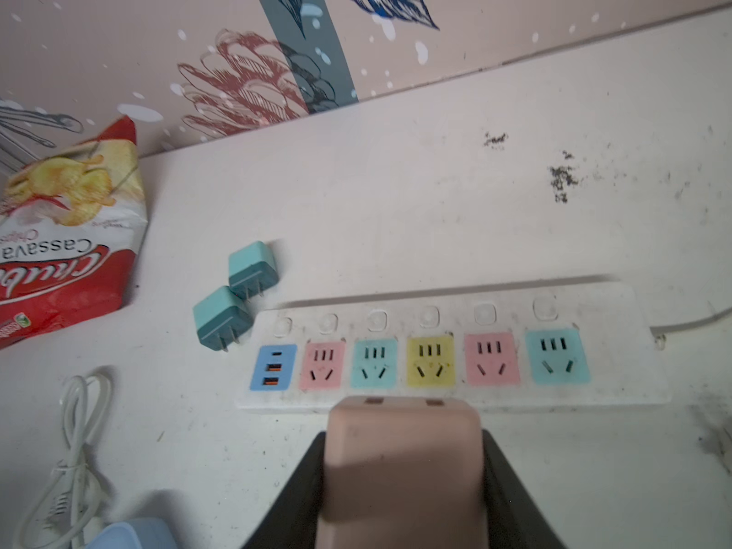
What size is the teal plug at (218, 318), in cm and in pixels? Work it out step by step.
True size ≈ 5.1 cm
Edge pixels: (204, 298), (236, 342)
Apparent size = sqrt((236 - 204)^2 + (342 - 298)^2) = 54 px
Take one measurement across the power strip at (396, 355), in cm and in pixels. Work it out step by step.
True size ≈ 29.0 cm
Edge pixels: (250, 363), (653, 341)
Apparent size = sqrt((653 - 250)^2 + (363 - 341)^2) = 404 px
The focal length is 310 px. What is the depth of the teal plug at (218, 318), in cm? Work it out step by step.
Distance from the camera = focal length * true size / apparent size = 310 * 5.1 / 54 = 29.3 cm
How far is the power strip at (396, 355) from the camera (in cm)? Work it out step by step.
Distance from the camera = focal length * true size / apparent size = 310 * 29.0 / 404 = 22.3 cm
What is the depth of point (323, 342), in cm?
24.6
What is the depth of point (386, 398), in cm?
8.5
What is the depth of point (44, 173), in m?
0.406
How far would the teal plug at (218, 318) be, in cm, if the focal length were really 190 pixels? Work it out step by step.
Distance from the camera = focal length * true size / apparent size = 190 * 5.1 / 54 = 17.9 cm
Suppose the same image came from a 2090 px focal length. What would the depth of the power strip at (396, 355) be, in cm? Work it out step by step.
Distance from the camera = focal length * true size / apparent size = 2090 * 29.0 / 404 = 150.0 cm
